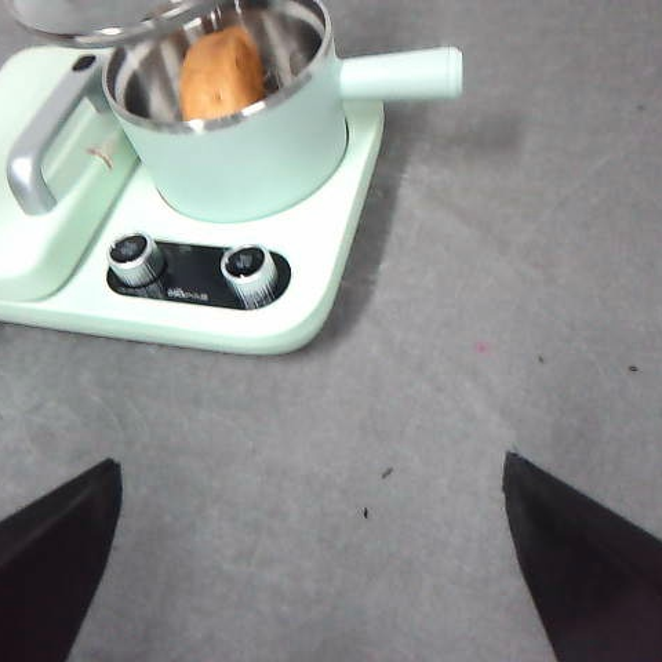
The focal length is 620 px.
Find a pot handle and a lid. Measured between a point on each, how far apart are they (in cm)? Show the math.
Pot handle: at (413, 75), depth ≈ 39.6 cm
Lid: at (84, 24), depth ≈ 37.6 cm
Gap across the image ≈ 20.2 cm
Depth gap = 39.6 - 37.6 = 2.0 cm
Distance = √(gap across the image² + depth gap²) = √(20.2² + 2.0²) = 20.3 cm
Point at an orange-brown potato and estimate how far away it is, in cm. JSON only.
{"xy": [222, 72], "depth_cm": 40.5}
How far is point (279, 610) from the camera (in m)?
0.344
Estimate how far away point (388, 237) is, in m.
0.480
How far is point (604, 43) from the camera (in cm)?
56.0
